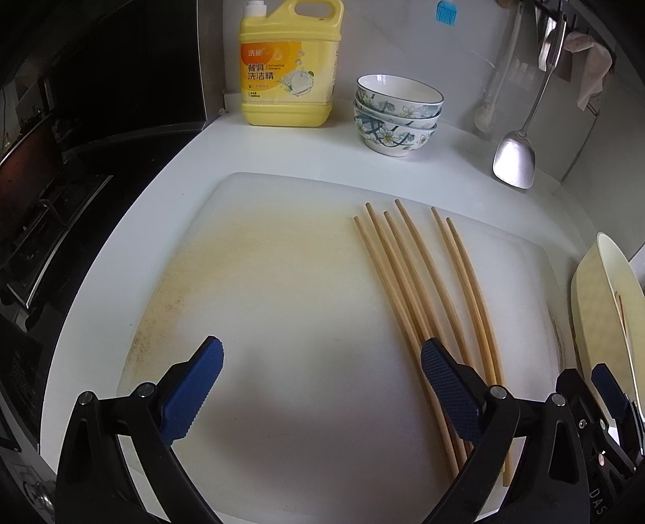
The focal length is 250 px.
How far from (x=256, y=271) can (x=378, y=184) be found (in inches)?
6.91

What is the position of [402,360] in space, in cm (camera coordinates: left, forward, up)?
(-5.0, 14.2, -5.7)

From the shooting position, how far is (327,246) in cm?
18.8

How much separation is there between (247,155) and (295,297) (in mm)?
217

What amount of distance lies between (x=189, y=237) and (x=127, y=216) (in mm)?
119

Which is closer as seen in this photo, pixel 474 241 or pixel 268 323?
pixel 268 323

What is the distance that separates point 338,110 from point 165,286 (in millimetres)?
383

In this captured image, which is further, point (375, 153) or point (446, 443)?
point (375, 153)

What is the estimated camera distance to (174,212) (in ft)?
0.708

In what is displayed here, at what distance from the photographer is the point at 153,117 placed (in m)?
0.313

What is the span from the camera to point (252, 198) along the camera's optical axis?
0.703ft

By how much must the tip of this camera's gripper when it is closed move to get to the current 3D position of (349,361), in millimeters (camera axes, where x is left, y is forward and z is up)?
(-16, 10, -20)

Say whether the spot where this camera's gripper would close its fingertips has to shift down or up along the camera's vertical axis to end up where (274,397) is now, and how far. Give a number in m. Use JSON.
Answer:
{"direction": "down", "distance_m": 0.037}

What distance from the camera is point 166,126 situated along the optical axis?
32.9 cm

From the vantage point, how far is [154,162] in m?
0.274

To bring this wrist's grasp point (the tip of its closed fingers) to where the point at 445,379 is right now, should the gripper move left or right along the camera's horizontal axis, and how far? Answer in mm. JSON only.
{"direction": "right", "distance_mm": 50}

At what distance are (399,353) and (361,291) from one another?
0.049m

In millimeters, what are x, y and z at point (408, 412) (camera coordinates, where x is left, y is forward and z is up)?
(-52, 123, -85)

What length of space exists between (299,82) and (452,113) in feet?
0.898

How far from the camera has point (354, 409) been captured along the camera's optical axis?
124mm

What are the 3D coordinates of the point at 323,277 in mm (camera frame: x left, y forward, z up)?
(0, 172, -5)

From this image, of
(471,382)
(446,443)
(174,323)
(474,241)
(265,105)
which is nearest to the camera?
(471,382)

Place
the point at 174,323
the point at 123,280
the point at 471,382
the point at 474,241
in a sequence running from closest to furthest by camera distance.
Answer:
1. the point at 471,382
2. the point at 174,323
3. the point at 123,280
4. the point at 474,241

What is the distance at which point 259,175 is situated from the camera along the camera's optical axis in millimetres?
236

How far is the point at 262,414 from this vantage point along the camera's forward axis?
118mm

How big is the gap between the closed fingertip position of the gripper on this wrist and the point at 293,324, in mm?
28

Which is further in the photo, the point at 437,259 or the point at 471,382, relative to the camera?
the point at 437,259
